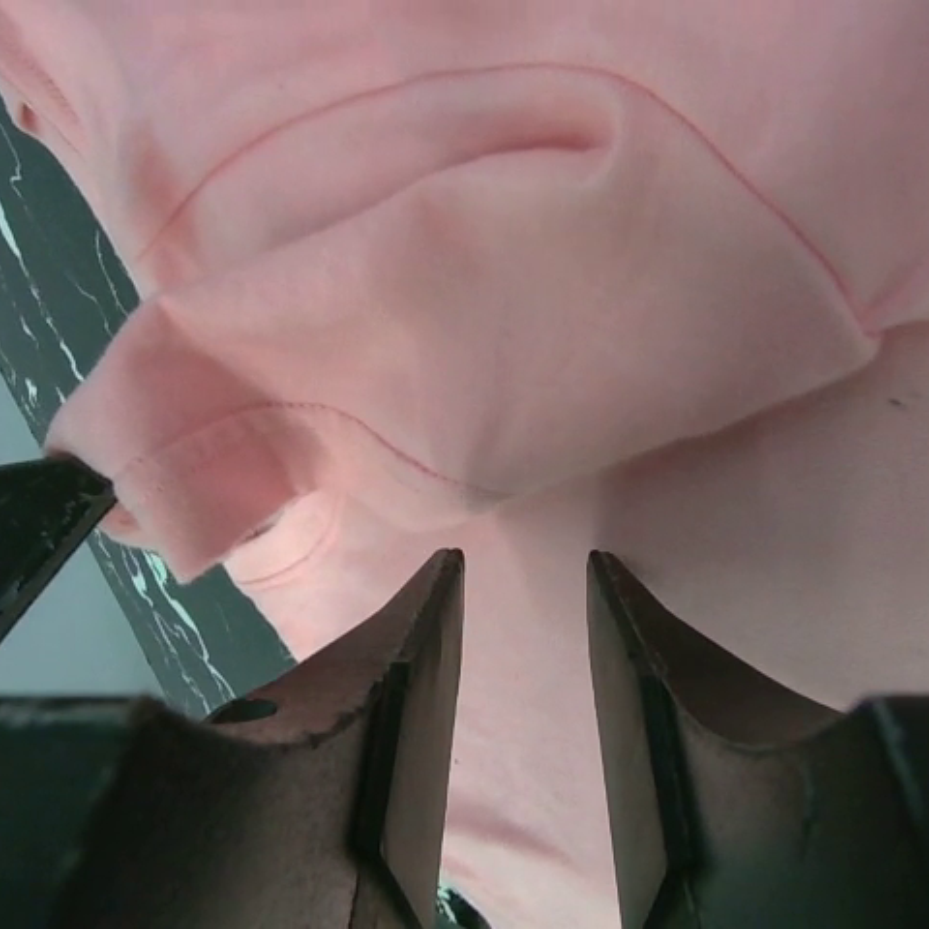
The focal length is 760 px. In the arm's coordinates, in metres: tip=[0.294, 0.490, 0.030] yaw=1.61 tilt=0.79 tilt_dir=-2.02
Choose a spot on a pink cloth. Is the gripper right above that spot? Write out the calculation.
Pink cloth: at (738, 295)
Going straight down, the gripper lands at: (565, 542)
Error right in the picture ≈ 0.036 m
Error up in the picture ≈ 0.062 m
Picture right, in the arm's axes = (cos(yaw), sin(yaw)) = (cos(1.61), sin(1.61)) = (-0.039, 0.999)
Picture up, in the arm's axes = (-sin(yaw), cos(yaw)) = (-0.999, -0.039)
Move = error right · picture right + error up · picture up = 0.036 · (-0.039, 0.999) + 0.062 · (-0.999, -0.039) = (-0.063, 0.034) m
New position = tip + move = (0.294, 0.490) + (-0.063, 0.034) = (0.231, 0.524) m
Distance to move = √((-0.063)² + 0.034²) = 0.072 m
Lined up (within 0.02 m)? 0.072 ≥ 0.02, so no
